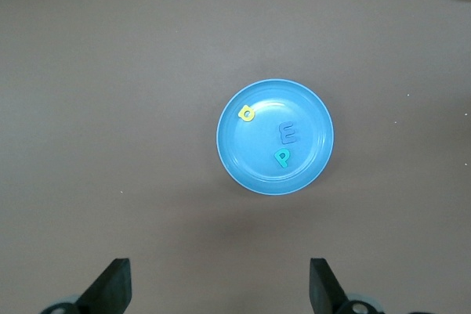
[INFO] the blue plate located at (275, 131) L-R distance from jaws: Right by 0.07 m.
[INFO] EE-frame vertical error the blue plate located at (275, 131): Up by 0.06 m.
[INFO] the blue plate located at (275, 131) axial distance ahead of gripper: 0.37 m.
